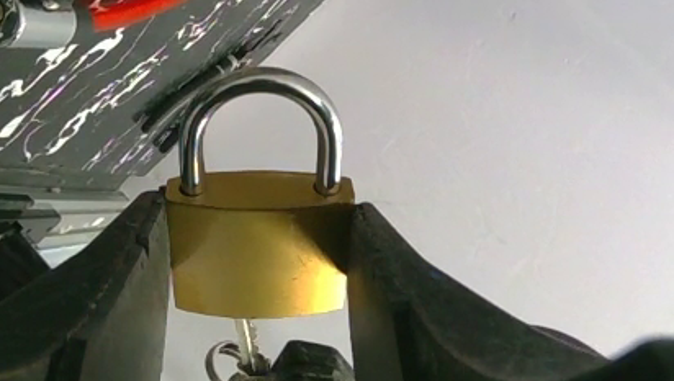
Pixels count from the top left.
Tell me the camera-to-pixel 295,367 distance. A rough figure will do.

17 centimetres

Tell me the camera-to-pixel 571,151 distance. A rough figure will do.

77 centimetres

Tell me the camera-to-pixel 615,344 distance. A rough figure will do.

77 centimetres

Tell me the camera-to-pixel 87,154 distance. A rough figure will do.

54 centimetres

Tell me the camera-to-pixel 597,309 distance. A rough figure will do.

77 centimetres

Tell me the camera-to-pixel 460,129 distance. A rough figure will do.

77 centimetres

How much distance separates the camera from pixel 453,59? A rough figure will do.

77 centimetres

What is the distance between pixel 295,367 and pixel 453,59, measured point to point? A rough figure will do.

65 centimetres

